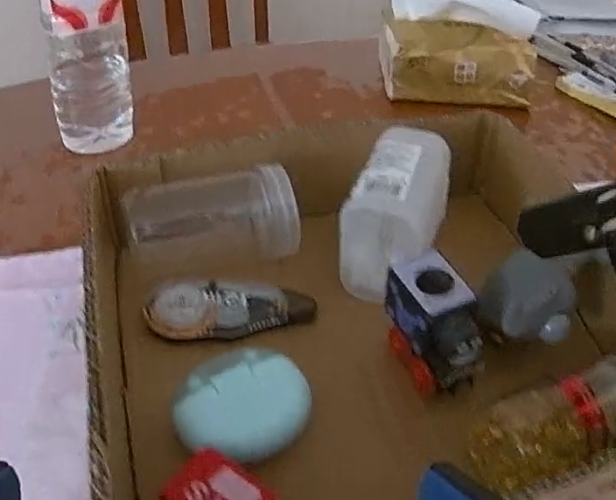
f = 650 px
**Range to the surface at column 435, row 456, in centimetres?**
It's about 27.4 centimetres away.

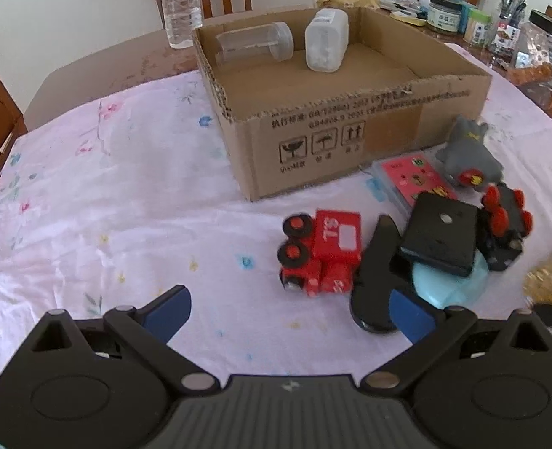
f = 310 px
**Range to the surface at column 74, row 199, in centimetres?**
It's about 25.1 centimetres away.

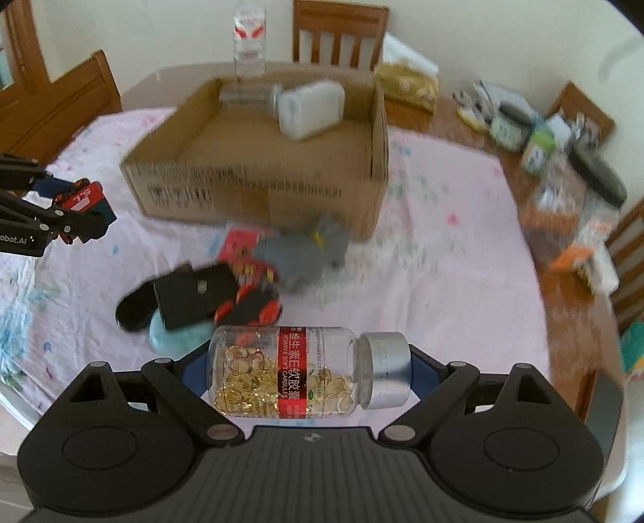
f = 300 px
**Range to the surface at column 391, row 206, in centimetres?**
It's about 31.9 centimetres away.

